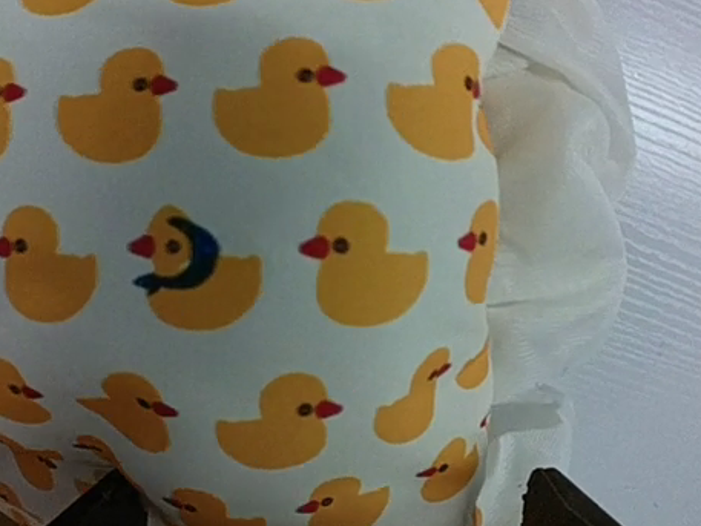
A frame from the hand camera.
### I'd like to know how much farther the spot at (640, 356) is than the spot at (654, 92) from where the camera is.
Just about 0.030m.

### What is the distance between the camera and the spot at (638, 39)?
Depth: 0.179m.

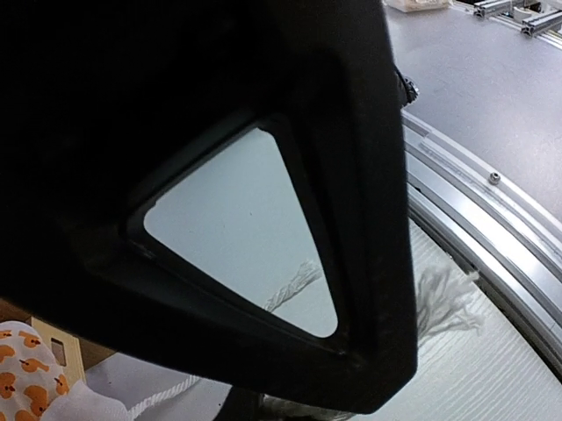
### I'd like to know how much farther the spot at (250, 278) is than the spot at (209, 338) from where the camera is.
Just about 0.214m.

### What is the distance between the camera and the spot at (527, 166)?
Depth: 0.220m.

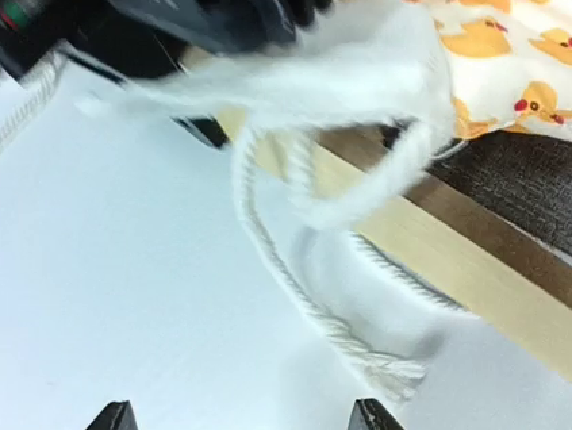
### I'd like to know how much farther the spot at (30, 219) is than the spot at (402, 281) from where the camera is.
Just about 0.057m.

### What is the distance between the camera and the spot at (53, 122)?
Depth: 0.289m.

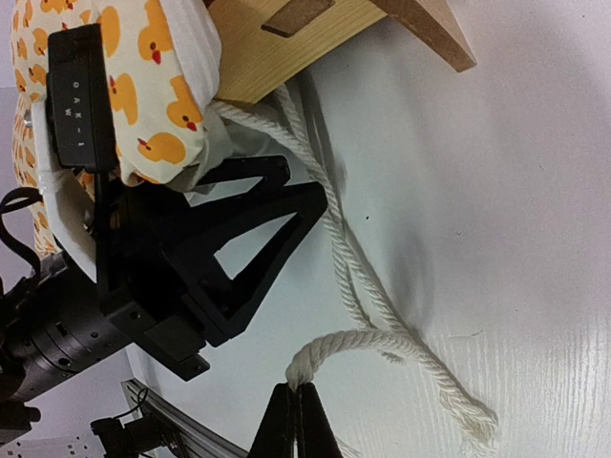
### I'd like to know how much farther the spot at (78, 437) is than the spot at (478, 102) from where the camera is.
Just about 0.236m.

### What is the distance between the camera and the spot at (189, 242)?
Depth: 0.114m.

